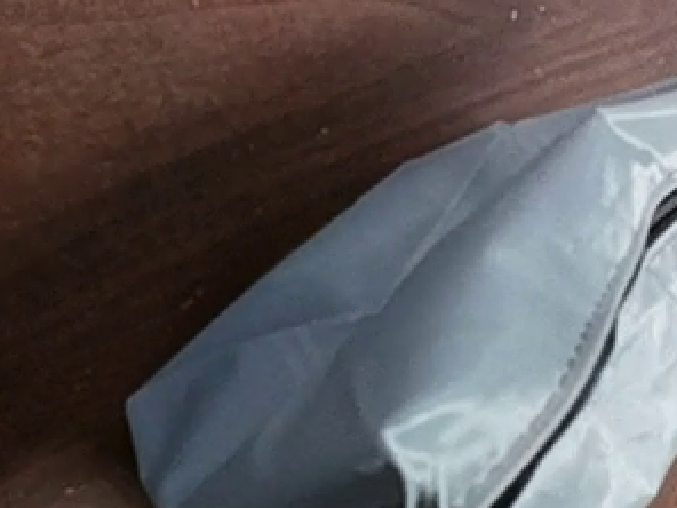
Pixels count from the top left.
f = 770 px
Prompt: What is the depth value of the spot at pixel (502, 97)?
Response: Depth: 10.8 inches.

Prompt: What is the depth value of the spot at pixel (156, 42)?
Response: Depth: 7.8 inches.

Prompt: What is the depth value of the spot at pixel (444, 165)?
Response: Depth: 6.8 inches.

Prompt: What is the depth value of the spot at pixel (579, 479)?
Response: Depth: 5.5 inches.

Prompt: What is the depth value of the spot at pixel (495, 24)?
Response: Depth: 11.2 inches.

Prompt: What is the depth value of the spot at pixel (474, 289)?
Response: Depth: 5.2 inches.

